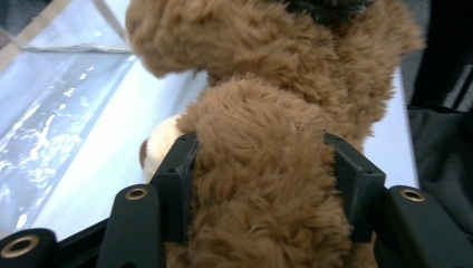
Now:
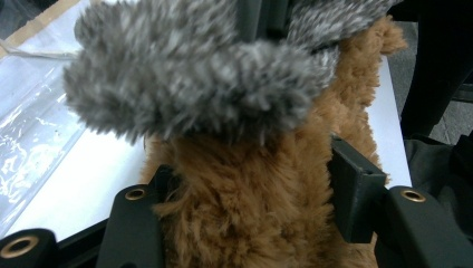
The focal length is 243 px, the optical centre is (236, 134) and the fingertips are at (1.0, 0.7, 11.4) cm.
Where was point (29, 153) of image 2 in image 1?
[50, 143]
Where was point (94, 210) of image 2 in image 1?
[111, 192]
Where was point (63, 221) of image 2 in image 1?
[85, 203]
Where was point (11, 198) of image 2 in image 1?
[39, 184]
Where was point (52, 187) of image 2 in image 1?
[74, 172]
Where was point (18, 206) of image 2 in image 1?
[45, 191]
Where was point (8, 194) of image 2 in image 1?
[35, 181]
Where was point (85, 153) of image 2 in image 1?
[100, 139]
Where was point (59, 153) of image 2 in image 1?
[77, 141]
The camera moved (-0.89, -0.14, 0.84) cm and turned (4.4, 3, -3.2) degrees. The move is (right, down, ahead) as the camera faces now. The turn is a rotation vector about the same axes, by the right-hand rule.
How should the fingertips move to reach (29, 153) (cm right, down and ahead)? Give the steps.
Same point in image 1: (50, 143)
Lens distortion: small
Without the rotation = (50, 143) rotated by (-4.4, -3, 3.2) degrees = (27, 151)
Disparity in x = 27 - 29 = -2 px, too small to triangulate
Estimated depth: about 23.7 cm
Right of the camera: about -20.4 cm
Down from the camera: about 1.9 cm
From the fingertips = (right, down, depth) - fingertips = (-20.4, 1.9, 23.7) - (1.0, 0.7, 11.4) = (-21.4, 1.2, 12.3) cm
Would the fingertips close on that exact spot? no
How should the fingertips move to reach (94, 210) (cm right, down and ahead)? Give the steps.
Same point in image 1: (111, 192)
Lens distortion: small
Without the rotation = (111, 192) rotated by (-4.4, -3, 3.2) degrees = (88, 206)
Disparity in x = 88 - 94 = -6 px, too small to triangulate
Estimated depth: about 19.7 cm
Right of the camera: about -11.7 cm
Down from the camera: about 6.2 cm
From the fingertips = (right, down, depth) - fingertips = (-11.7, 6.2, 19.7) - (1.0, 0.7, 11.4) = (-12.7, 5.5, 8.3) cm
Would the fingertips close on that exact spot? no
